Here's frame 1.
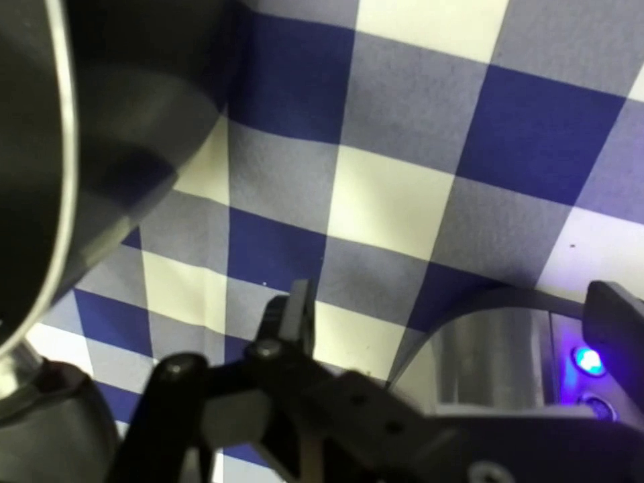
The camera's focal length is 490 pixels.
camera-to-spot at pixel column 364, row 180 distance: 0.18 metres
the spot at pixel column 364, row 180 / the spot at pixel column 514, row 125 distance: 0.06 metres
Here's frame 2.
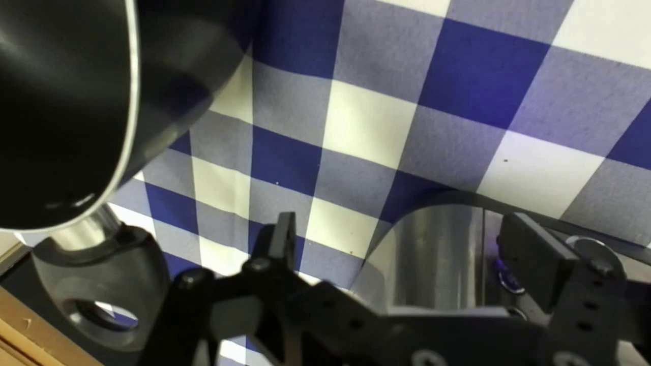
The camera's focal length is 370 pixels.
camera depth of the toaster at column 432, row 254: 0.16 metres
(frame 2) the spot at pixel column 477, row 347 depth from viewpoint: 0.09 metres
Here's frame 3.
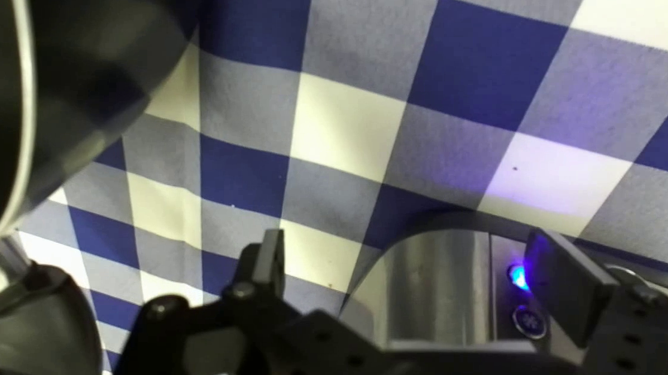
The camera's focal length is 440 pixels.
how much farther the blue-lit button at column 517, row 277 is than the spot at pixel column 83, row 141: 0.05 metres
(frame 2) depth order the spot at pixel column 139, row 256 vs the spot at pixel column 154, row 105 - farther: the spot at pixel column 139, row 256
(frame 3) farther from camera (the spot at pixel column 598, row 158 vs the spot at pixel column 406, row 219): the spot at pixel column 406, row 219
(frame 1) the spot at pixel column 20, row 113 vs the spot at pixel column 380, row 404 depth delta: 0.12 metres
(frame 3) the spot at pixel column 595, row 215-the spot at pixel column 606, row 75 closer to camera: the spot at pixel column 606, row 75
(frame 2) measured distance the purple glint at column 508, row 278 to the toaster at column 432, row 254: 0.03 metres
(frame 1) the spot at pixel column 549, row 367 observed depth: 0.15 metres
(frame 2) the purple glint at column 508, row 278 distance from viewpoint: 0.15 metres
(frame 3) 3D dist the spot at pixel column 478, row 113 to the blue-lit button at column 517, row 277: 0.06 metres
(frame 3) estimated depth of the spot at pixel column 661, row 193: 0.17 metres
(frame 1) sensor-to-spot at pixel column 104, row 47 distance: 0.08 metres
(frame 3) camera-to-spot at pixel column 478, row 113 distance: 0.17 metres
